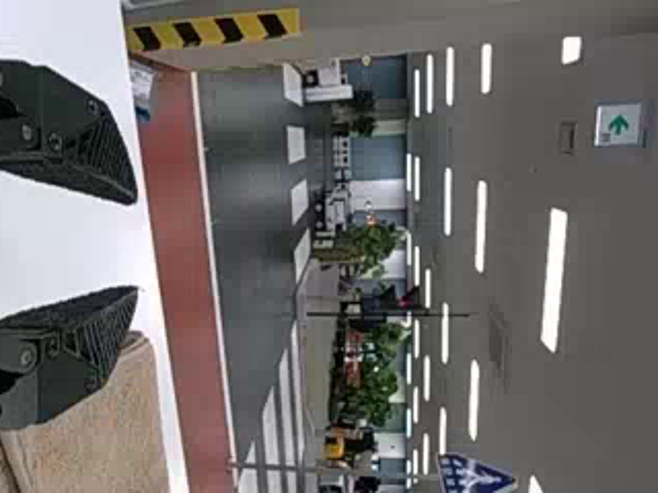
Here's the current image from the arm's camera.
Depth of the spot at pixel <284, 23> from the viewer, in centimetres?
185.1 cm.
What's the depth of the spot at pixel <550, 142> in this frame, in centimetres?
409.9 cm.
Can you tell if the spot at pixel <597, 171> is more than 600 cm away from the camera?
No.
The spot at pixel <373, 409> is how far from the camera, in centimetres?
1026.1 cm.
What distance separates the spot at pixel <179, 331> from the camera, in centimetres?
258.2 cm.
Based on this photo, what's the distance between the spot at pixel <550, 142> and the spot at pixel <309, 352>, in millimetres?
4823 mm.
